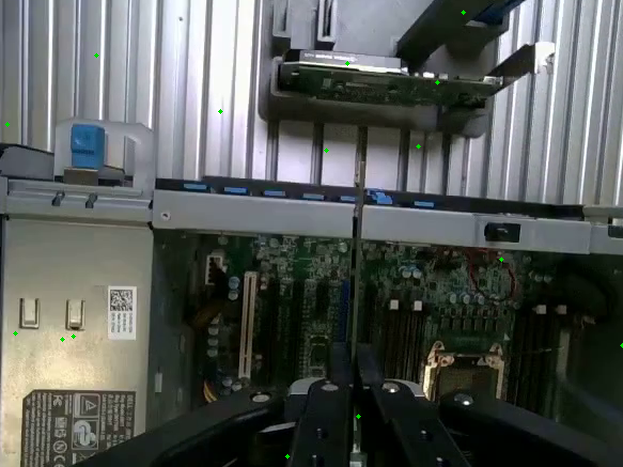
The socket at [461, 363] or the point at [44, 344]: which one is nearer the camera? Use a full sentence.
Comparing the socket at [461, 363] and the point at [44, 344], the smaller distance from the camera belongs to the point at [44, 344].

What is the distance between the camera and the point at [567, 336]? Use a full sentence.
The z-distance from the camera to the point at [567, 336] is 38 cm.

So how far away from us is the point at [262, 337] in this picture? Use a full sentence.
The point at [262, 337] lies at roughly 35 cm from the camera.

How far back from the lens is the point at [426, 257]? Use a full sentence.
Seen from the camera, the point at [426, 257] lies at a depth of 37 cm.

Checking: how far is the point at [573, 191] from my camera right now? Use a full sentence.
From where the picture was taken, the point at [573, 191] is about 40 cm away.

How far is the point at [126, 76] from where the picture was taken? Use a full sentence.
The distance from the camera to the point at [126, 76] is 35 cm.

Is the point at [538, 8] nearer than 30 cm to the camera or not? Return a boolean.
false

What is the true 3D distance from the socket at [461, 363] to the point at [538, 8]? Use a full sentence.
The direct distance between the socket at [461, 363] and the point at [538, 8] works out to 34 cm.

